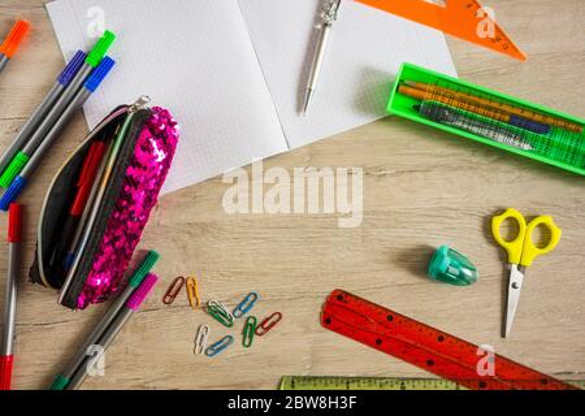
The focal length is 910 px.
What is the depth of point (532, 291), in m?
0.909
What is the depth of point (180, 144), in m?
0.923
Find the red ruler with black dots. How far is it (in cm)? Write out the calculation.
Pixel: (428, 347)
Endpoints: (324, 308), (573, 389)
Size in the image = √((573 - 324)² + (389 - 308)²) = 262 px
Actual size ≈ 26.1 cm
Depth = focal length × actual size / size in the image = 910 × 26.1 / 262 = 90.7 cm
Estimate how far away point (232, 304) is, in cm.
91.9
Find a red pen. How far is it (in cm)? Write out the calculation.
Pixel: (78, 204)
Endpoints: (55, 272), (100, 142)
Size in the image = √((100 - 55)² + (272 - 142)²) = 138 px
Actual size ≈ 13.1 cm
Depth = focal length × actual size / size in the image = 910 × 13.1 / 138 = 86.4 cm
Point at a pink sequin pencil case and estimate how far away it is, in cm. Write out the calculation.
Pixel: (107, 204)
Endpoints: (60, 303), (148, 100)
Size in the image = √((148 - 60)² + (303 - 100)²) = 221 px
Actual size ≈ 20.9 cm
Depth = focal length × actual size / size in the image = 910 × 20.9 / 221 = 86.1 cm
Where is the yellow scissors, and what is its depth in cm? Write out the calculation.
Pixel: (521, 252)
Endpoints: (505, 337), (532, 220)
Size in the image = √((532 - 505)² + (337 - 220)²) = 120 px
Actual size ≈ 11.9 cm
Depth = focal length × actual size / size in the image = 910 × 11.9 / 120 = 90.2 cm
